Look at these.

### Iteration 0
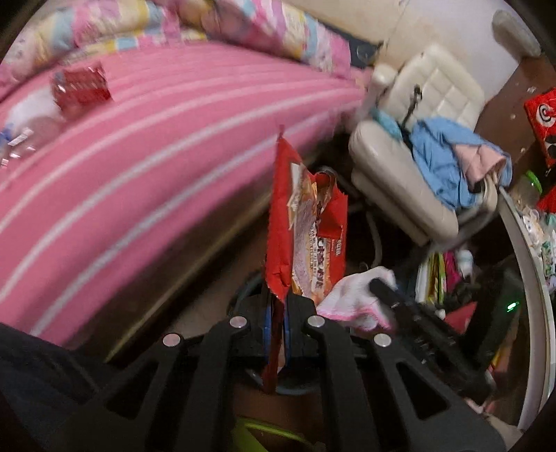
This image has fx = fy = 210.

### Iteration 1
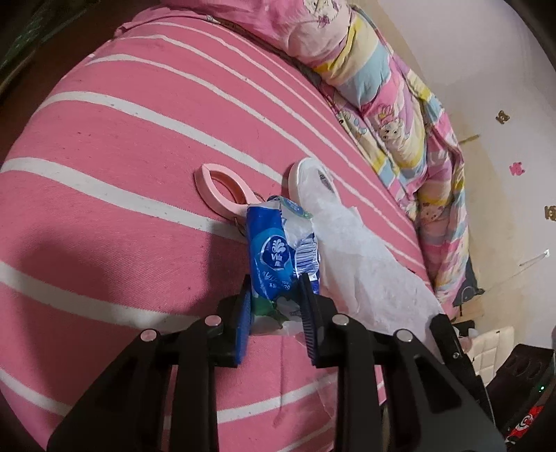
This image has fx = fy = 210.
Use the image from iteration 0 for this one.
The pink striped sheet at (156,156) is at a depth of 22 centimetres.
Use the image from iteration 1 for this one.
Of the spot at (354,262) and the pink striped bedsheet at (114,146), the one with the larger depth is the spot at (354,262).
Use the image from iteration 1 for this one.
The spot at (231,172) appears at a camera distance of 15 centimetres.
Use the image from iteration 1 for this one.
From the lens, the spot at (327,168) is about 29 centimetres away.
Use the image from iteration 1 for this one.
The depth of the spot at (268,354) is 14 centimetres.
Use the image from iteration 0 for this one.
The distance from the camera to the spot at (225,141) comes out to 30 centimetres.
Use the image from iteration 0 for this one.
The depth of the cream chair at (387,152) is 56 centimetres.
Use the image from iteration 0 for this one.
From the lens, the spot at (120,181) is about 19 centimetres away.
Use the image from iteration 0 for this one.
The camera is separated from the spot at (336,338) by 6 centimetres.
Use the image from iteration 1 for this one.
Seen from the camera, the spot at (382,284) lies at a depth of 14 centimetres.
